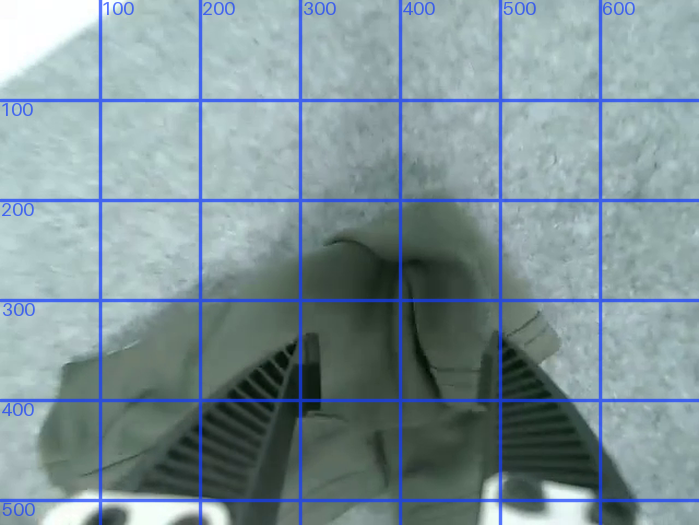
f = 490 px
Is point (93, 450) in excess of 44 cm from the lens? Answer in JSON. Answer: {"estimate": false}
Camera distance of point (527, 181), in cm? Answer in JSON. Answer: {"estimate_cm": 26.2}
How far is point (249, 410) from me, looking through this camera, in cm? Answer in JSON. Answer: {"estimate_cm": 10.1}
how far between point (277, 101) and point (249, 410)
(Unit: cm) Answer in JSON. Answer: {"estimate_cm": 21.9}
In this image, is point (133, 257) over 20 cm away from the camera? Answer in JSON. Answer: {"estimate": true}
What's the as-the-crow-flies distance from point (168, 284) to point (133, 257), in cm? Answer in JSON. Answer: {"estimate_cm": 2.5}
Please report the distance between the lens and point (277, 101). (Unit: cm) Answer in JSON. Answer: {"estimate_cm": 28.2}
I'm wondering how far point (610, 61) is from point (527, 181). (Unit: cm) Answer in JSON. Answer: {"estimate_cm": 8.1}
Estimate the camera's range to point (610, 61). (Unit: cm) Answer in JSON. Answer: {"estimate_cm": 26.8}
